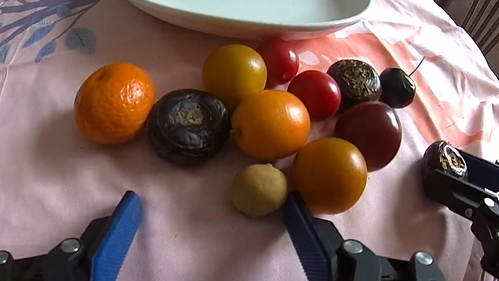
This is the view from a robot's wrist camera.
> Sweeping across the image from its right edge, which of the dark wrinkled fruit @ [189, 122] or the dark cherry @ [371, 126] would the gripper draw level with first?
The dark cherry.
> Suppose the image is cut in two down the middle and only the right piece is saved. Is the big orange @ [113, 103] in the saved piece?
No.
> If arms enter from the left and right edges of the photo and the nearer arm always does the grasp, should the left arm take the big orange @ [113, 103]?
Yes.
> To crop this photo so the dark wrinkled fruit @ [189, 122] is cut out but the dark cherry @ [371, 126] stays in, which side should be trimmed: left or right?
Left.
